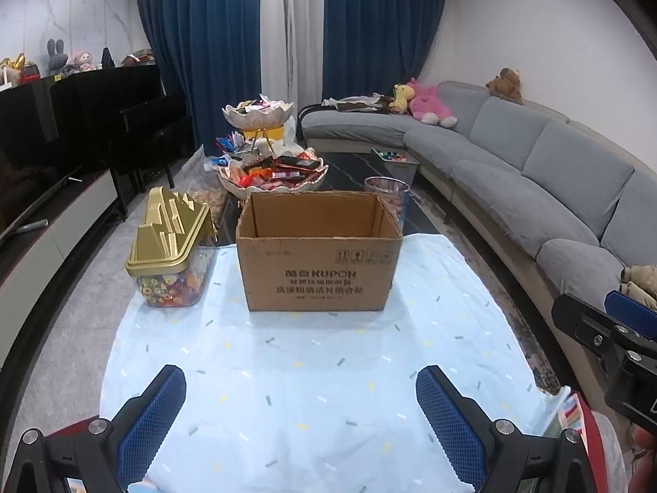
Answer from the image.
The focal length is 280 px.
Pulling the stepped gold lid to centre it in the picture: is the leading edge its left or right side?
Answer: Right
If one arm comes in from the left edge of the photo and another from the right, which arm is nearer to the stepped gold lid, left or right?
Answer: Left
